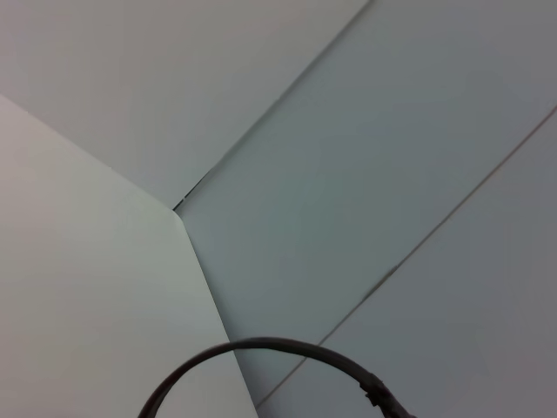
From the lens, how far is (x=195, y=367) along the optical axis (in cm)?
50.1

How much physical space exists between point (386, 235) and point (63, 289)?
308 mm

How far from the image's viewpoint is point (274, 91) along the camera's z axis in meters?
0.774

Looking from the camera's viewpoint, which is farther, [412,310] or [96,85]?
[96,85]

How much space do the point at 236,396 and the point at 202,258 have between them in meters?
0.250

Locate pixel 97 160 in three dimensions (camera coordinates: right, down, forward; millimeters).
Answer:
(-259, -69, 735)

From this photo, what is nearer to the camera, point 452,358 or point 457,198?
point 452,358

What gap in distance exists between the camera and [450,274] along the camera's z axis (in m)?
0.474

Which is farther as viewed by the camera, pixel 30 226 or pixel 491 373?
pixel 30 226

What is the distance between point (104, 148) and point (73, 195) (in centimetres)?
15.9

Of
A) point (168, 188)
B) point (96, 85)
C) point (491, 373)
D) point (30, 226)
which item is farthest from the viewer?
point (168, 188)

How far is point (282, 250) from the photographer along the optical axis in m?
0.634

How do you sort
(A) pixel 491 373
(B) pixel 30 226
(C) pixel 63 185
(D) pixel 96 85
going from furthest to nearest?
(D) pixel 96 85 > (C) pixel 63 185 > (B) pixel 30 226 > (A) pixel 491 373

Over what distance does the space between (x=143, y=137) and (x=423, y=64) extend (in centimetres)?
38.7

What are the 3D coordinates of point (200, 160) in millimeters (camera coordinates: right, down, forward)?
(-126, -75, 793)

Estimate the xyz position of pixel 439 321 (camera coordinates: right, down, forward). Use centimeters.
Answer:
(13.4, 9.6, 45.8)

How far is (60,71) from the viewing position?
66.2cm

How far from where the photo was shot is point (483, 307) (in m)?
0.439

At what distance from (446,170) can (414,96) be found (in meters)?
0.120

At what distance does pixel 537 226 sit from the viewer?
0.442 meters

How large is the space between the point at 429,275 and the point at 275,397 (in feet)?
0.658

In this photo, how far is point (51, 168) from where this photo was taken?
60.2 cm

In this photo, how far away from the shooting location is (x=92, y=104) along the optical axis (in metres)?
0.696
